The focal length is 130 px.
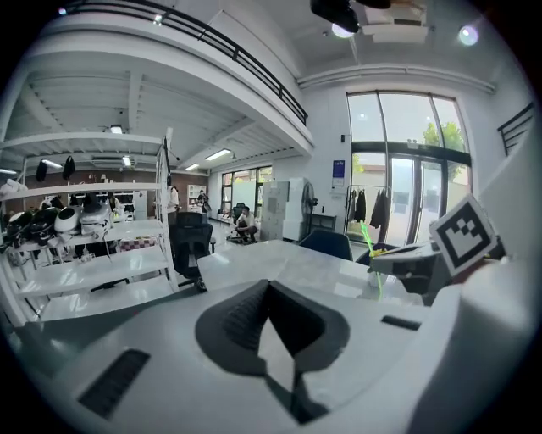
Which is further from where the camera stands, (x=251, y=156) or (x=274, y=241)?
(x=251, y=156)

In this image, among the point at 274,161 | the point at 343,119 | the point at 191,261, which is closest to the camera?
the point at 191,261

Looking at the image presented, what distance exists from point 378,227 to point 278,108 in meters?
3.062

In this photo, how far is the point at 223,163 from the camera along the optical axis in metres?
4.969

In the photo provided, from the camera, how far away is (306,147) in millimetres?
2973

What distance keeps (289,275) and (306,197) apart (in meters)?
2.377

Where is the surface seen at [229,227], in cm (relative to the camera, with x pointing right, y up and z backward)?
(-162.4, -40.3, -492.8)

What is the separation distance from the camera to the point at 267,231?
395.4cm

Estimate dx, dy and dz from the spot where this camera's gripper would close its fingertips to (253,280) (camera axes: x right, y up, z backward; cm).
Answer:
(-7.1, -19.2, -35.2)

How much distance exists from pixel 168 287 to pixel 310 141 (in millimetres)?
4113

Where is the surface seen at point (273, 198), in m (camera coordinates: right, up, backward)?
(0.091, 0.551, -3.729)

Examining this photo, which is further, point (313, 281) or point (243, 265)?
point (243, 265)

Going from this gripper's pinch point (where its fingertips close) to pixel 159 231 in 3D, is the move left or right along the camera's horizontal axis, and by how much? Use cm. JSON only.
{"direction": "left", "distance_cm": 104.1}

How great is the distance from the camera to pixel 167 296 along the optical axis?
1.035m

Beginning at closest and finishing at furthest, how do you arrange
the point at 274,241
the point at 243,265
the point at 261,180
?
the point at 243,265
the point at 274,241
the point at 261,180

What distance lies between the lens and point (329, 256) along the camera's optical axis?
71.5 centimetres

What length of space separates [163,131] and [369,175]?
16.867 feet

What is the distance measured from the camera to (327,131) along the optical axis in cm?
296.5

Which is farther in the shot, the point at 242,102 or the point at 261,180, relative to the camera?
the point at 261,180

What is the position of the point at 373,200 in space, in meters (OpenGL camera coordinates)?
(2.599, 0.430, -2.704)

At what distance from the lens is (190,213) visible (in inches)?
48.15

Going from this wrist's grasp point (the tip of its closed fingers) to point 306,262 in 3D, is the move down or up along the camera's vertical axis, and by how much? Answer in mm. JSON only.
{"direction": "down", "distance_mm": 183}

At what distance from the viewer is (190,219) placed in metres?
1.213

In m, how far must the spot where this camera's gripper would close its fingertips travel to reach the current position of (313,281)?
0.444

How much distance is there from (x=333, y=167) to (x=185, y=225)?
3.421 m

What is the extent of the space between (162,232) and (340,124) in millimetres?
4319

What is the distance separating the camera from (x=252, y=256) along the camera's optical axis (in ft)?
2.249
